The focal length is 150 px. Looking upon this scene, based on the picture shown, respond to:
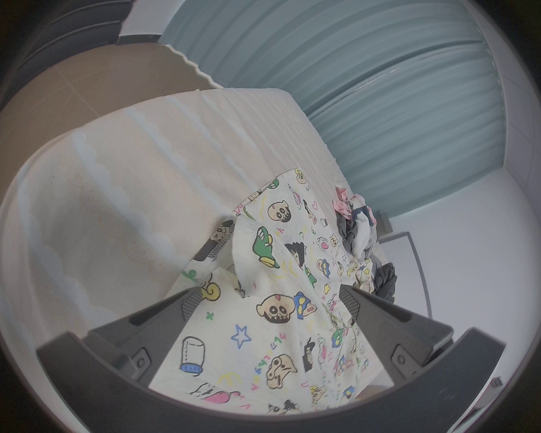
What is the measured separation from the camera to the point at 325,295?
0.244 metres

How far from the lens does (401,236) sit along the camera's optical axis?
1.426m

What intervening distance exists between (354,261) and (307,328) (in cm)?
42.7

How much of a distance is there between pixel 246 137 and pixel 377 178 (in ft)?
5.449

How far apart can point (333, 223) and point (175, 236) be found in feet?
1.506

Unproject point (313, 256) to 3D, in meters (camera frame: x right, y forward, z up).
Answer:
(0.089, 0.283, -0.081)

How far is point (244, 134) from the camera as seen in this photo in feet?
0.865

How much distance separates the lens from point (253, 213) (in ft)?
0.670

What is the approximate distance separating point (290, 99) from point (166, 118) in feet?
3.050

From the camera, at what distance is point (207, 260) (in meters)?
0.132

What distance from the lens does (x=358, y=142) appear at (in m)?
1.137

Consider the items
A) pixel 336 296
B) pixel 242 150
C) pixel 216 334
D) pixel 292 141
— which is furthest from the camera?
pixel 292 141

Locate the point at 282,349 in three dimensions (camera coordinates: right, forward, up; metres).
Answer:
(0.016, 0.144, -0.168)

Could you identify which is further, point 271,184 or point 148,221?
point 271,184

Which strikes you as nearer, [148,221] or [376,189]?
[148,221]

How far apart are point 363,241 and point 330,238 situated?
217mm

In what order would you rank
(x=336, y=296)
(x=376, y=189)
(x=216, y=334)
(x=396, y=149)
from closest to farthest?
(x=216, y=334) < (x=336, y=296) < (x=396, y=149) < (x=376, y=189)

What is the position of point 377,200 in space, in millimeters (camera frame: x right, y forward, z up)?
(1343, 1566, 203)

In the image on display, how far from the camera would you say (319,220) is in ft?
1.197

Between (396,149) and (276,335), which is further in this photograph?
(396,149)

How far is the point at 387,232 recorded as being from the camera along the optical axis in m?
1.575

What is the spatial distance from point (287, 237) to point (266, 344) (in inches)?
5.82

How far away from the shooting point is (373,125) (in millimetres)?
979
